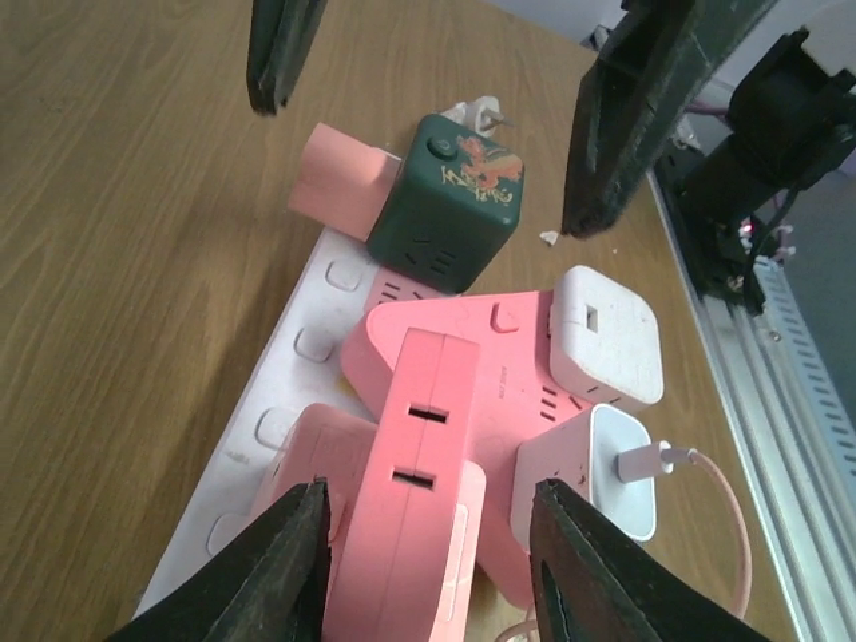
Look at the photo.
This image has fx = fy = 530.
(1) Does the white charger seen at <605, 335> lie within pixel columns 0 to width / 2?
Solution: no
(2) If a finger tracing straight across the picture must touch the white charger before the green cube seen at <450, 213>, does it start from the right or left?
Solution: right
